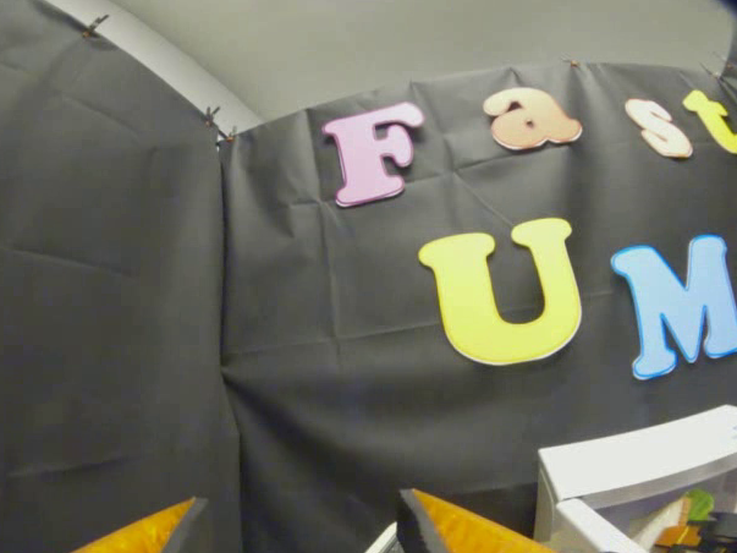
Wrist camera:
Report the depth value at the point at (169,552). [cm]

7.7 centimeters

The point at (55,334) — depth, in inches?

18.7 inches

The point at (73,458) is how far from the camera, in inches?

16.4 inches

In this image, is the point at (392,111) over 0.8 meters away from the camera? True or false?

True

